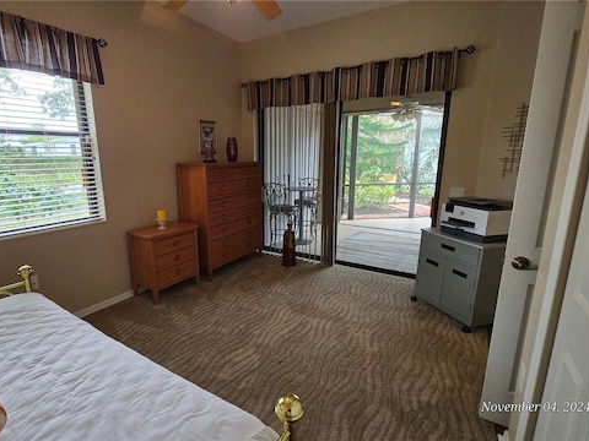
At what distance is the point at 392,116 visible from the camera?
5244mm

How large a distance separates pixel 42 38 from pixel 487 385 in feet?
11.6

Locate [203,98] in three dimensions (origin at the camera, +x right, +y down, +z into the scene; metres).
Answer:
(-1.08, -1.42, 3.49)

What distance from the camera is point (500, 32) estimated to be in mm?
2780

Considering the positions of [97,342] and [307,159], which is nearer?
[97,342]

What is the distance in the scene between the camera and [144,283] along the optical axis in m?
2.84

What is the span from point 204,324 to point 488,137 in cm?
301

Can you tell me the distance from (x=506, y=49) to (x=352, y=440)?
3.17 m

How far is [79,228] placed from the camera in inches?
96.3

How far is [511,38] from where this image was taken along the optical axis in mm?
2719

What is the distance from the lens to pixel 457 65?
9.68ft

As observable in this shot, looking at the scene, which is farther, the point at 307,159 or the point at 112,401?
the point at 307,159

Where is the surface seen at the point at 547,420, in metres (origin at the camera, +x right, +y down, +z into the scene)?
(0.87, 0.69, 1.14)

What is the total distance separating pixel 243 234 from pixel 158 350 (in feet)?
6.30

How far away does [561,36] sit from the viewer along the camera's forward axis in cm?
127

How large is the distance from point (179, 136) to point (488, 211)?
2.92 meters

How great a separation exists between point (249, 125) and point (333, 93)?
1226mm

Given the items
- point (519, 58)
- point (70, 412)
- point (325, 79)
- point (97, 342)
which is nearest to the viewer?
point (70, 412)

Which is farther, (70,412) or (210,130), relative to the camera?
(210,130)

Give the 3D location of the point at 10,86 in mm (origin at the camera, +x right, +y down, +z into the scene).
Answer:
(-1976, -932, 1979)

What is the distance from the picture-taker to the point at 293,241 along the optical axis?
388 centimetres

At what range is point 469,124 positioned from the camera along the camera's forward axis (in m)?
3.04

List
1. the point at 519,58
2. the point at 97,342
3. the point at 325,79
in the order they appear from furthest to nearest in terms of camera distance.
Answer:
the point at 325,79 > the point at 519,58 > the point at 97,342
